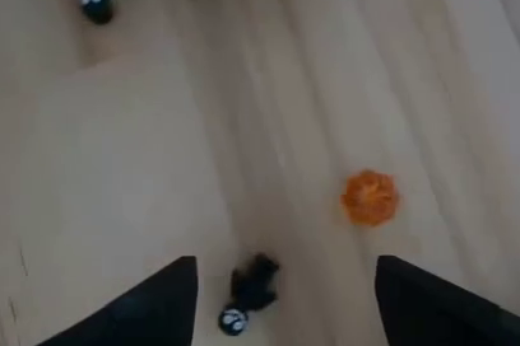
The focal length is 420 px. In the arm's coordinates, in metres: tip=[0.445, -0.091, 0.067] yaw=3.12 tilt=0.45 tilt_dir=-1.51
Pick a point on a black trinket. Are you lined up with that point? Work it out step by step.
Black trinket: at (247, 298)
Where the gripper would land: (280, 259)
Gap right in the picture ≈ -0.014 m
Gap up in the picture ≈ -0.015 m
Picture right, in the arm's axes = (cos(yaw), sin(yaw)) = (cos(3.12), sin(3.12)) = (-1.000, 0.022)
Picture up, in the arm's axes = (-sin(yaw), cos(yaw)) = (-0.022, -1.000)
Move = gap right × picture right + gap up × picture up = -0.014 × (-1.000, 0.022) + (-0.015) × (-0.022, -1.000) = (0.014, 0.015) m
New position = tip + move = (0.445, -0.091) + (0.014, 0.015) = (0.459, -0.076) m
Length of the move = √(0.014² + 0.015²) = 0.021 m
Lined up (within 0.02 m)? 0.021 ≥ 0.02, so no
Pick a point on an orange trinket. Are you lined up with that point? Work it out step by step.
Orange trinket: at (370, 199)
Where the gripper would land: (280, 259)
Gap right in the picture ≈ 0.036 m
Gap up in the picture ≈ 0.025 m
Picture right, in the arm's axes = (cos(yaw), sin(yaw)) = (cos(3.12), sin(3.12)) = (-1.000, 0.022)
Picture up, in the arm's axes = (-sin(yaw), cos(yaw)) = (-0.022, -1.000)
Move = gap right × picture right + gap up × picture up = 0.036 × (-1.000, 0.022) + 0.025 × (-0.022, -1.000) = (-0.037, -0.024) m
New position = tip + move = (0.445, -0.091) + (-0.037, -0.024) = (0.408, -0.115) m
Length of the move = √((-0.037)² + (-0.024)²) = 0.044 m
Lined up (within 0.02 m)? 0.044 ≥ 0.02, so no
